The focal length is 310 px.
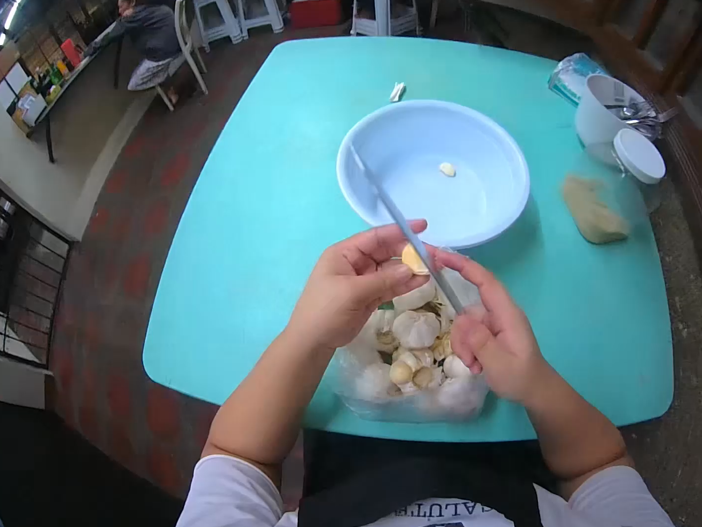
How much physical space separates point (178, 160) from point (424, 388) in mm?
1849

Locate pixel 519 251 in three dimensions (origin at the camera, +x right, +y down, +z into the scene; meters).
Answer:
(0.234, -0.017, 0.379)

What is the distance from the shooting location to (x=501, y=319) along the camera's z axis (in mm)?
213

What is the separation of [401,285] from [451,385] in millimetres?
122

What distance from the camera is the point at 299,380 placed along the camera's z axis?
0.867 ft

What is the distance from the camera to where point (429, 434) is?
1.041 ft

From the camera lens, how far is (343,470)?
1.226ft

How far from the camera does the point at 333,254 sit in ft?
0.847

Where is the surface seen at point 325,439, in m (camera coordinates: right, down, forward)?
(-0.046, 0.267, 0.408)

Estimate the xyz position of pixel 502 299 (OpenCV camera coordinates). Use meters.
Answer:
(0.116, 0.028, 0.214)

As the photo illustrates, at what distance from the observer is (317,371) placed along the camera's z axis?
278 millimetres

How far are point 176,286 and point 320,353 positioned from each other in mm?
297

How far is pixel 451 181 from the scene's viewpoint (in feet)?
1.493

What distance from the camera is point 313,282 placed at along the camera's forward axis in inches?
9.95

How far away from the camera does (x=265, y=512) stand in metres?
0.199
